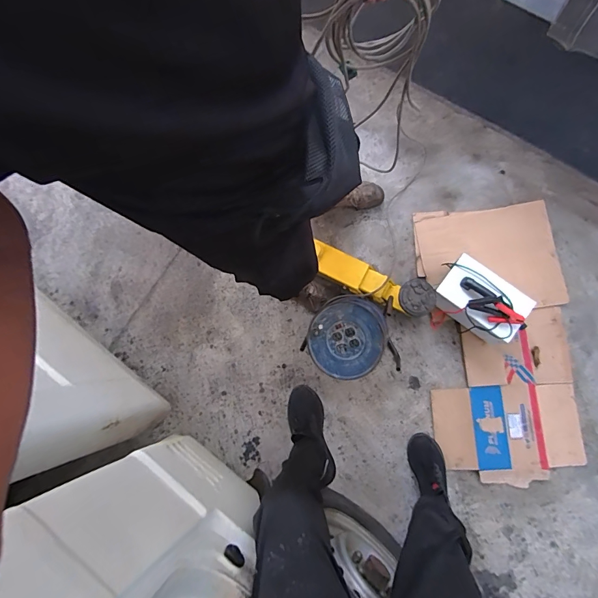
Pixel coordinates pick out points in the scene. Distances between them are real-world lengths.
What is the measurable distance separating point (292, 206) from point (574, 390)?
1357 mm

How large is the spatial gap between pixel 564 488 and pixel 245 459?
1110 mm

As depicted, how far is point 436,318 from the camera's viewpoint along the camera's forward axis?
1369mm

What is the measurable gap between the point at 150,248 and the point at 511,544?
170.9cm

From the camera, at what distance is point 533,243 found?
4.448 feet

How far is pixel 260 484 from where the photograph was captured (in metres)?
0.995

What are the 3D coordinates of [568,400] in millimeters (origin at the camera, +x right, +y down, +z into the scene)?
(958, 357, 1268)

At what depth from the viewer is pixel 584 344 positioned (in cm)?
131.9

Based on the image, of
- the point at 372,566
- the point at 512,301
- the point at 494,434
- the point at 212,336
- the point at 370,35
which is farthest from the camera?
the point at 212,336

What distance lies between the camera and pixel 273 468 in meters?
1.393

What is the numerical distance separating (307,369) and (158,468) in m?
0.747

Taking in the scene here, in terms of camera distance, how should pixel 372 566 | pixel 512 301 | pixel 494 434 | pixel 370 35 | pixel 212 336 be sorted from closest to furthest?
1. pixel 370 35
2. pixel 372 566
3. pixel 512 301
4. pixel 494 434
5. pixel 212 336

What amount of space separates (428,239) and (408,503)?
0.944m

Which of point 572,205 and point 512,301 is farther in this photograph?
point 572,205

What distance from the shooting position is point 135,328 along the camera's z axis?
1.590m

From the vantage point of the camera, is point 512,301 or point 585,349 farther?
point 585,349

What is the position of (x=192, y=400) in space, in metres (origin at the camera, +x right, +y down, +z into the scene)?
(-0.382, 0.369, 1.496)

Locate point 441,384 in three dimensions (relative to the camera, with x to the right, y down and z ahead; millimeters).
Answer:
(528, 306, 1353)

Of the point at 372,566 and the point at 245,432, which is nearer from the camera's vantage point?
the point at 372,566

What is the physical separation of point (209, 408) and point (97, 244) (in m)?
0.850

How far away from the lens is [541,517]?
126.1 centimetres

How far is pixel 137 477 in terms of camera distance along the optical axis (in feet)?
2.318

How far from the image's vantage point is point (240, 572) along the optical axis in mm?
677
